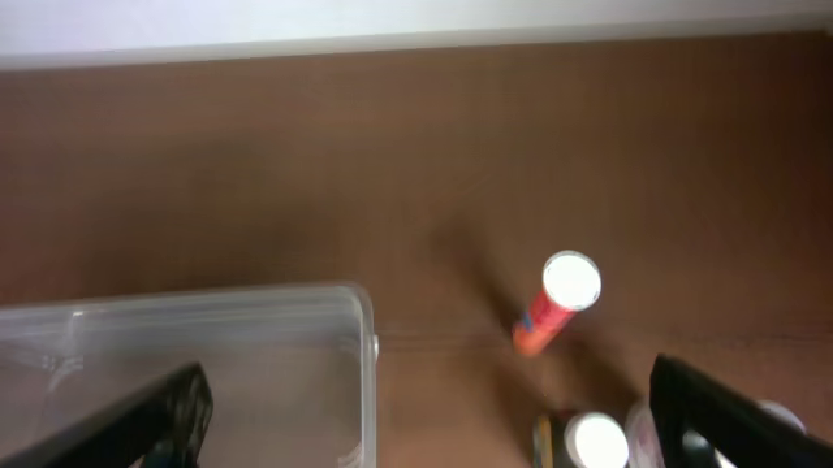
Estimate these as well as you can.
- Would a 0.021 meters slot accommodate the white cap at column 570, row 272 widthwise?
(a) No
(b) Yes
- a
